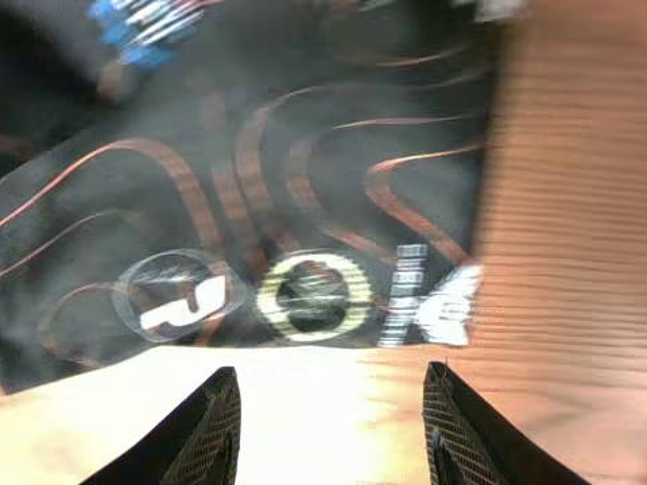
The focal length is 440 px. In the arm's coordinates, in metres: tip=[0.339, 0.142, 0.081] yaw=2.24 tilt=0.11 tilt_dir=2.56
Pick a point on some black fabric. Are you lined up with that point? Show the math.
Black fabric: pixel (274, 179)
Spot straight below the gripper: (306, 240)
Error right in the picture ~ -0.012 m
Error up in the picture ~ 0.025 m
Picture right, in the arm's axes = (cos(yaw), sin(yaw)) = (cos(2.24), sin(2.24)) = (-0.620, 0.784)
Picture up, in the arm's axes = (-sin(yaw), cos(yaw)) = (-0.784, -0.620)
Move = error right * picture right + error up * picture up = -0.012 * (-0.620, 0.784) + 0.025 * (-0.784, -0.620) = (-0.012, -0.025) m
Target = tip + move = (0.339, 0.142) + (-0.012, -0.025) = (0.327, 0.117) m
Distance to move = sqrt((-0.012)**2 + (-0.025)**2) = 0.028 m
Lined up (within 0.02 m)? 0.028 >= 0.02, so no
